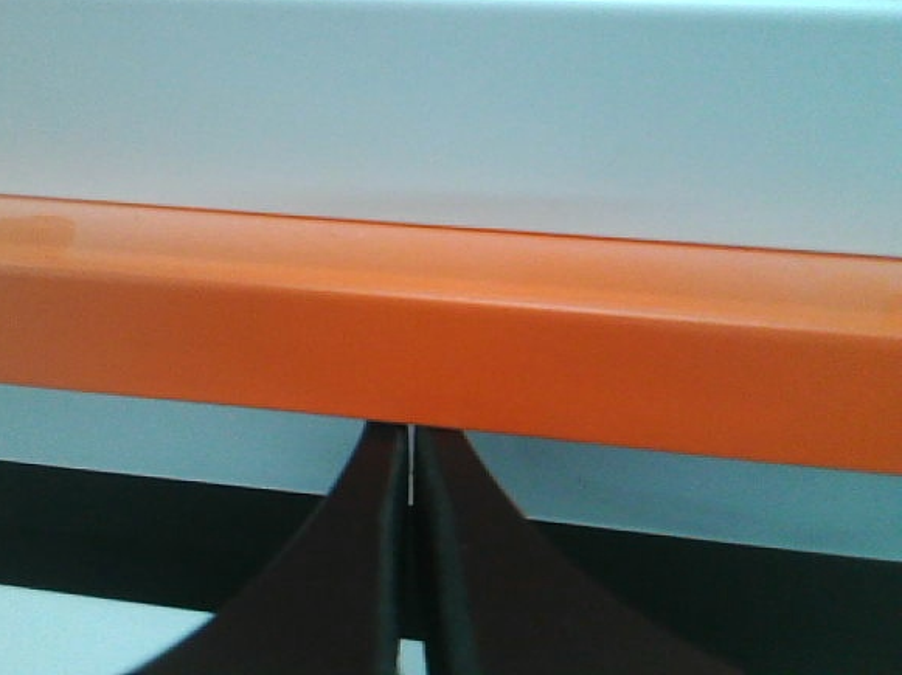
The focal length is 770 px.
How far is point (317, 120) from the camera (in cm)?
11.7
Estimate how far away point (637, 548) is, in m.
0.172
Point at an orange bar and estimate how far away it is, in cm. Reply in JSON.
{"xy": [735, 353], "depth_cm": 10.1}
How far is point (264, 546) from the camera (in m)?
0.189
